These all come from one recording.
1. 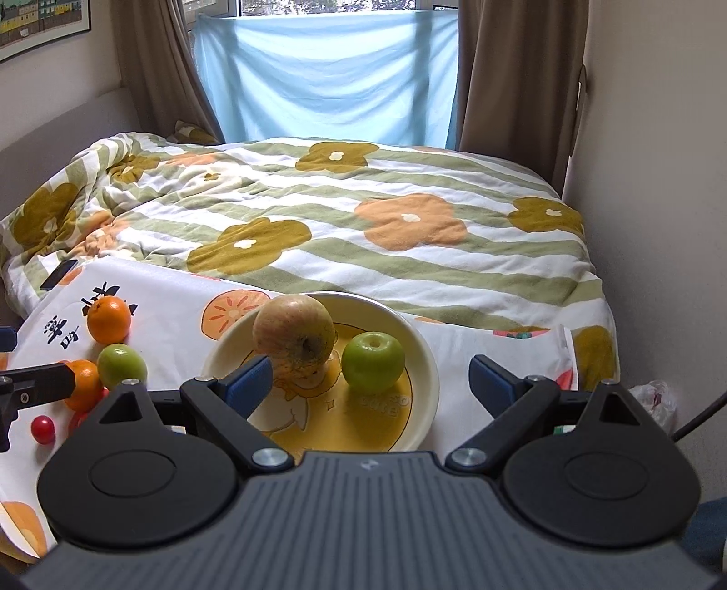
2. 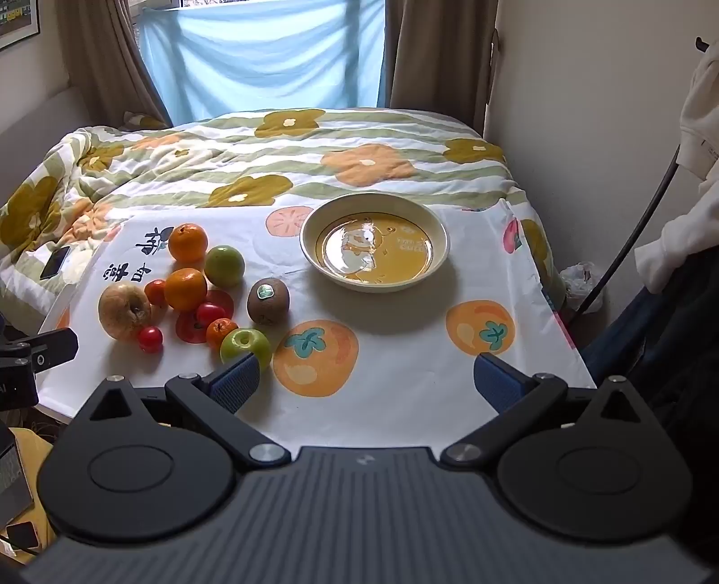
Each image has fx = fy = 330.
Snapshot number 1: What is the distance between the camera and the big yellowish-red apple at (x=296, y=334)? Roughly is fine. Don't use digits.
twenty-six centimetres
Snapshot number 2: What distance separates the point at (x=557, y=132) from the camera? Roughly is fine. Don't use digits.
ninety-two centimetres
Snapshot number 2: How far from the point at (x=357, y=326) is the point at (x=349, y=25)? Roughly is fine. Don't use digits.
one hundred fifty-nine centimetres
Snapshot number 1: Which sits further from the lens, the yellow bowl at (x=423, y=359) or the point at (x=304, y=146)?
the point at (x=304, y=146)
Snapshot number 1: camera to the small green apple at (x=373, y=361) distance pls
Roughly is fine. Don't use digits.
twenty-six centimetres
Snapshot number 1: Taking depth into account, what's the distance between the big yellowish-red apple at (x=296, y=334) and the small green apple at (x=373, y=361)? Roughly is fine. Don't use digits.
seven centimetres
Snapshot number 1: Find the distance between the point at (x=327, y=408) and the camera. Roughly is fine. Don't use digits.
twenty-seven centimetres
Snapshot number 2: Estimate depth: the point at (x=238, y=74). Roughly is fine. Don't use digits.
one hundred forty-two centimetres
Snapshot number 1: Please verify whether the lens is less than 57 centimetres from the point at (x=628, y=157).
no
